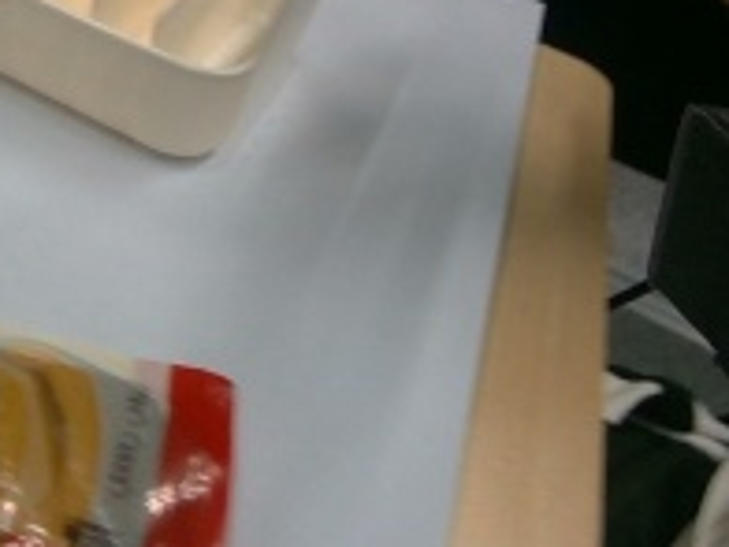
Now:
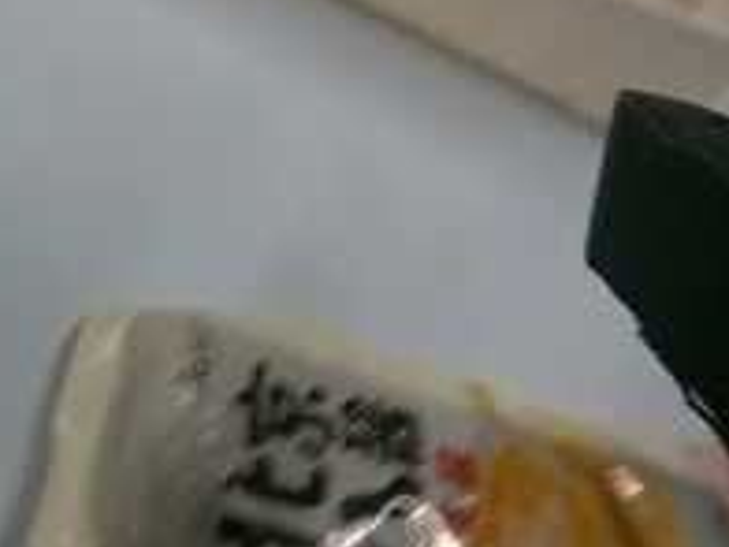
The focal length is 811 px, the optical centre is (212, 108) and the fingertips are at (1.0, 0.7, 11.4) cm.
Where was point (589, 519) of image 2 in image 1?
[16, 395]
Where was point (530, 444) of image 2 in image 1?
out of view
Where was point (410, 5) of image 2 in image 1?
[8, 61]
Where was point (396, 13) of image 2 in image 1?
[2, 68]
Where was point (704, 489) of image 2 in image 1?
[133, 385]
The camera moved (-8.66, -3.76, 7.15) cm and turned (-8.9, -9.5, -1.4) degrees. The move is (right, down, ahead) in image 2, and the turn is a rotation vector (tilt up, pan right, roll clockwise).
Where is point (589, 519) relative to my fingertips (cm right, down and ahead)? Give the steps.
In image 1: (16, 395)
Lens distortion: small
With the camera's turn undone = (16, 395) rotated by (8.9, 9.5, 1.4) degrees = (154, 251)
Disparity in x = 154 - 589 = -435 px
Pixels from centre = 154 - 212 = -58 px
Depth = (focal length * move right - pixels from centre * move ahead) / disparity = (811 * (-8.66) - (-58) * 7.15) / (-435) = (-7023.26 - (-414.7)) / (-435) = -6608.56 / (-435) = 15.2 cm
Right of the camera ~ 7.2 cm
Down from the camera ~ 7.8 cm
From the fingertips = (right, down, depth) - fingertips = (7.2, 7.8, 15.2) - (1.0, 0.7, 11.4) = (6.2, 7.1, 3.8) cm
Would the fingertips close on that exact spot? no
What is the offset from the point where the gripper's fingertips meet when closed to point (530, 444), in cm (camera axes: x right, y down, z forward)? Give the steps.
In image 1: out of view, so can't triangulate
Depth ~ 16.2 cm
Right of the camera = (x - centre x) * depth / focal length = (530 - 212) * 16.2 / 811 = 6.4 cm
Down from the camera = (y - centre y) * depth / focal length = (444 - 108) * 16.2 / 811 = 6.7 cm
From the fingertips = (right, down, depth) - fingertips = (6.4, 6.7, 16.2) - (1.0, 0.7, 11.4) = (5.4, 6.0, 4.8) cm
Would the fingertips close on that exact spot? no
